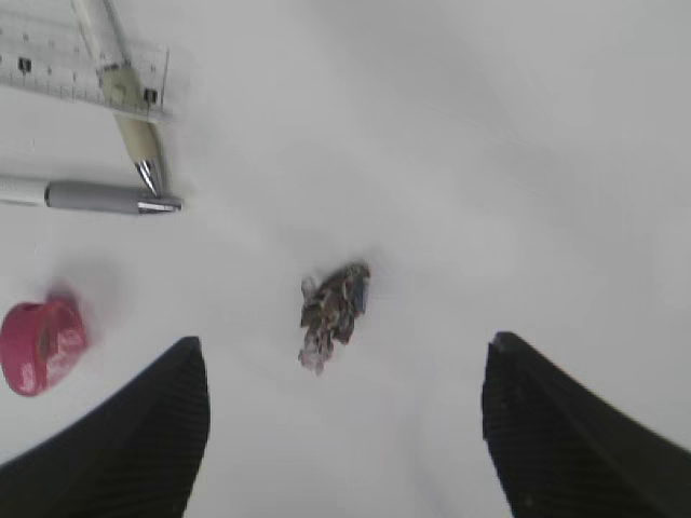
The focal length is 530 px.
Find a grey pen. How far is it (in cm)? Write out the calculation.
Pixel: (23, 191)
Endpoints: (89, 210), (91, 183)
Size in the image = √((91 − 89)² + (210 − 183)²) = 27 px
True size ≈ 1.2 cm
Distance = focal length × true size ÷ size in the image = 530 × 1.2 ÷ 27 = 23.6 cm
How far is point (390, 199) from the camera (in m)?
0.234
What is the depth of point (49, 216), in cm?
24.5
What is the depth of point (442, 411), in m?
0.271
